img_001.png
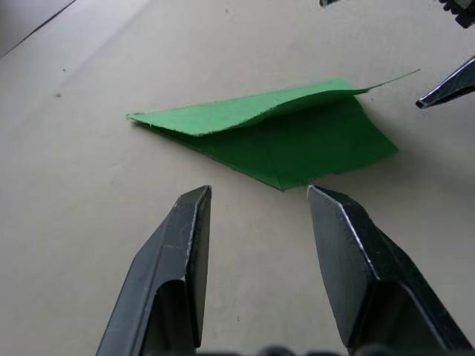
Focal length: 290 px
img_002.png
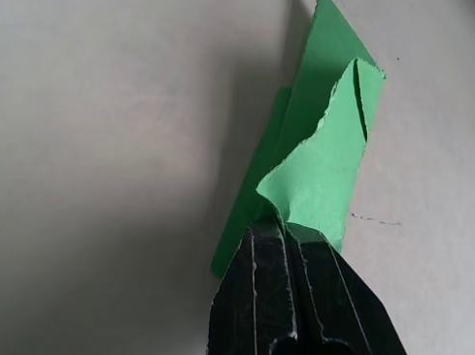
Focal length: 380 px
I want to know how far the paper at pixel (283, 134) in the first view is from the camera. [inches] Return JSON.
{"value_in": 7.2}
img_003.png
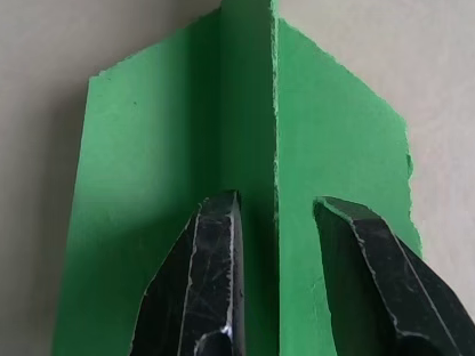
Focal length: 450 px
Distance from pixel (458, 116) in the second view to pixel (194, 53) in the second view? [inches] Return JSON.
{"value_in": 7.2}
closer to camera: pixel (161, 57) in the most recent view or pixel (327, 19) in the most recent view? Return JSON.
{"value": "pixel (161, 57) in the most recent view"}
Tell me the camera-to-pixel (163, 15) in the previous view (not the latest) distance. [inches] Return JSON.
{"value_in": 4.5}
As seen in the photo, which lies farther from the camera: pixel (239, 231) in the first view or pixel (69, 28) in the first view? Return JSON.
{"value": "pixel (69, 28) in the first view"}
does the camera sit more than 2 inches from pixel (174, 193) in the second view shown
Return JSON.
{"value": true}
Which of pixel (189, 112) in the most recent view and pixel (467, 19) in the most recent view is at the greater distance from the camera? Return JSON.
{"value": "pixel (467, 19) in the most recent view"}
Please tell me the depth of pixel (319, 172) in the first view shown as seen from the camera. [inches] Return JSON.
{"value_in": 6.6}
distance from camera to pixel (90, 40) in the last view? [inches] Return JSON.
{"value_in": 5.5}
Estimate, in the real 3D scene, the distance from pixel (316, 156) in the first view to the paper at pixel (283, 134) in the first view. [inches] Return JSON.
{"value_in": 1.0}
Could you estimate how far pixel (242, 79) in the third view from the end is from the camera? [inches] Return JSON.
{"value_in": 8.3}
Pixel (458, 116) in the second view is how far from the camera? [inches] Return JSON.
{"value_in": 8.9}
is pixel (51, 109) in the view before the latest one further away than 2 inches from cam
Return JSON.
{"value": true}
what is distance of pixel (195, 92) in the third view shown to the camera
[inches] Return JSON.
{"value_in": 5.1}
